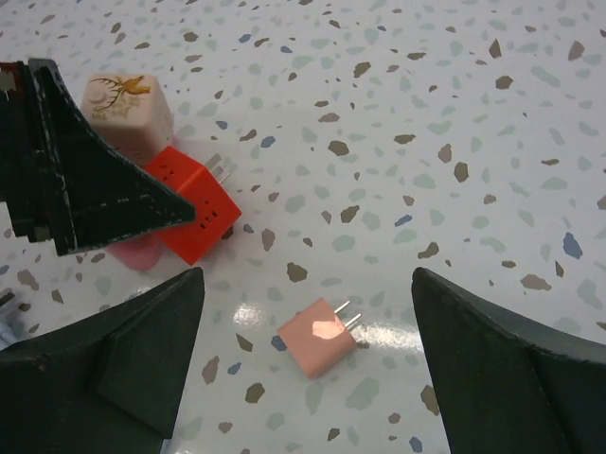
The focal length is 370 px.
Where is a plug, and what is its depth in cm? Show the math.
Location: (318, 340)
Edges: (306, 309), (342, 356)
Span in the image = √((342 − 306)² + (356 − 309)²) = 59 px
Actual span ≈ 4.1 cm
Depth = focal length × actual span ÷ span in the image = 370 × 4.1 ÷ 59 = 25.7 cm
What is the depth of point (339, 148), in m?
0.354
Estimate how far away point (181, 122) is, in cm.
39.4
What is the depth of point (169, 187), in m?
0.240
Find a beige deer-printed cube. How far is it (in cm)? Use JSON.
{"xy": [125, 108], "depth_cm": 29.0}
